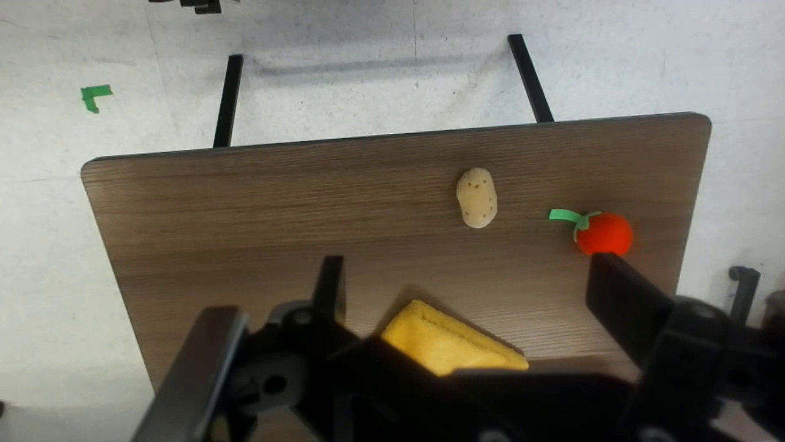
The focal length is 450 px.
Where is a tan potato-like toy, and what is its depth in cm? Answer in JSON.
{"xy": [478, 197], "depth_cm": 43.2}
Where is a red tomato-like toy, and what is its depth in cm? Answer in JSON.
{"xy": [606, 235], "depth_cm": 44.9}
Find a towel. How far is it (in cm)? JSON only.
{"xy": [448, 344], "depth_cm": 51.6}
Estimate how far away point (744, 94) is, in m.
1.130
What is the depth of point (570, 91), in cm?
111.7
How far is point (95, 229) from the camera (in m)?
1.235
